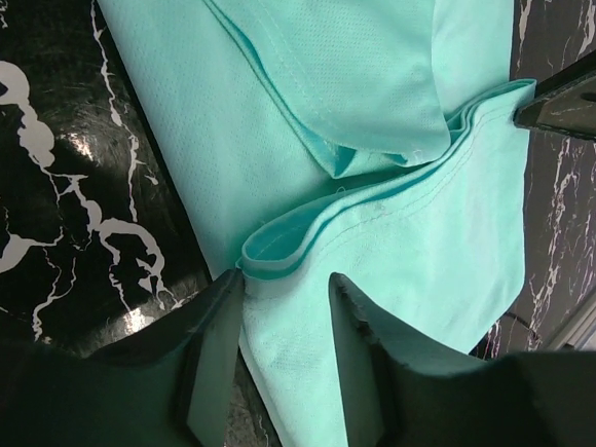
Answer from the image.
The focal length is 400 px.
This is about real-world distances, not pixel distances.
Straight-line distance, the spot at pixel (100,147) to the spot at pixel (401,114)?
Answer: approximately 130 mm
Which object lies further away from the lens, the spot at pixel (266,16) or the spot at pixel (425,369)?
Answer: the spot at pixel (266,16)
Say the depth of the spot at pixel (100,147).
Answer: approximately 123 mm
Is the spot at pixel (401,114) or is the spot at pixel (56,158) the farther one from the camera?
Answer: the spot at pixel (401,114)
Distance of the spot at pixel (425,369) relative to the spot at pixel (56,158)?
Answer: approximately 114 mm
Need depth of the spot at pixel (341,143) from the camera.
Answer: approximately 164 mm
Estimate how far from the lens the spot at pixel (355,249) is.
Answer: approximately 181 mm
